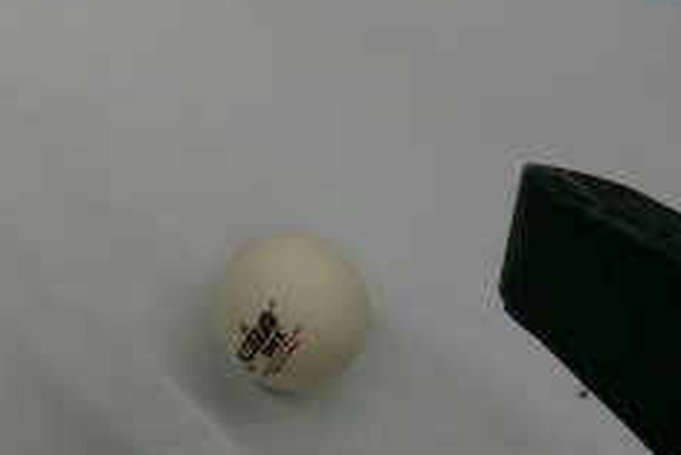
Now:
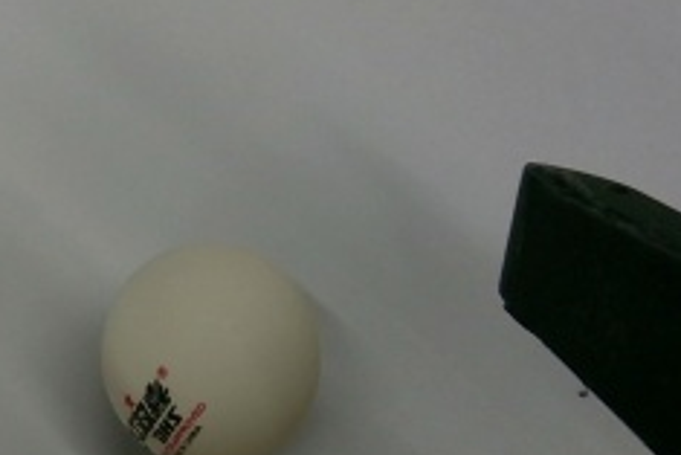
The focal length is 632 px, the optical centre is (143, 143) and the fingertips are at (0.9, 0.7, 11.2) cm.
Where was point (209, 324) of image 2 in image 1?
[302, 273]
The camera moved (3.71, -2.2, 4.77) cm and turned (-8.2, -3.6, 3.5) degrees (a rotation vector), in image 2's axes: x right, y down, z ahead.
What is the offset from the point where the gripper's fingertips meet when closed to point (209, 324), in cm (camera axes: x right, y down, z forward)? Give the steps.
In image 1: (302, 273)
Lens distortion: small
With the camera's turn undone = (302, 273) rotated by (8.2, 3.6, -3.5) degrees = (347, 171)
Disparity in y = 171 − 324 = -153 px
Pixels from centre = 171 − 143 = 28 px
Depth = (focal length × move down − pixels from centre × move ahead) / disparity = (632 × (-2.2) − 28 × 4.77) / (-153) = (-1390.4 − 133.56) / (-153) = -1523.96 / (-153) = 10.0 cm
Right of the camera = (x − centre x) × depth / focal length = (209 − 143) × 10.0 / 632 = 1.0 cm
Down from the camera = (y − centre y) × depth / focal length = (324 − 143) × 10.0 / 632 = 2.9 cm
Offset = (right, down, depth) − fingertips = (1.0, 2.9, 10.0) − (0.9, 0.7, 11.2) = (0.1, 2.2, -1.2) cm
Between the fingers? maybe
